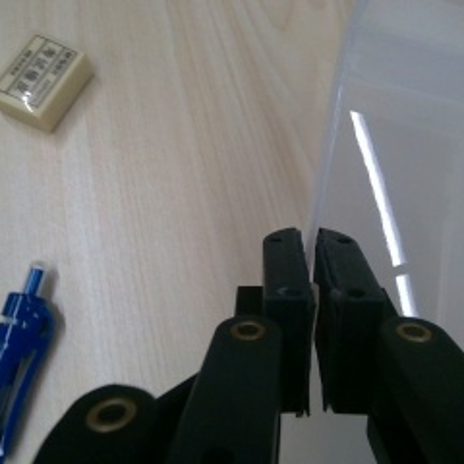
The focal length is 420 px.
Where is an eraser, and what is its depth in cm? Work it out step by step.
Location: (37, 86)
Opposite edges: (15, 116), (68, 46)
Size in pixels = sqrt((68 - 15)^2 + (116 - 46)^2) = 88 px
Physical size ≈ 3.3 cm
Distance from the camera = focal length * physical size / size in pixels = 420 * 3.3 / 88 = 15.8 cm
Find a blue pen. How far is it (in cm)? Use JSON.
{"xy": [16, 352], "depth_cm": 12.7}
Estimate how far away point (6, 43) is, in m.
0.17
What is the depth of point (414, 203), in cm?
10.7
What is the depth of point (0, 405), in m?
0.12
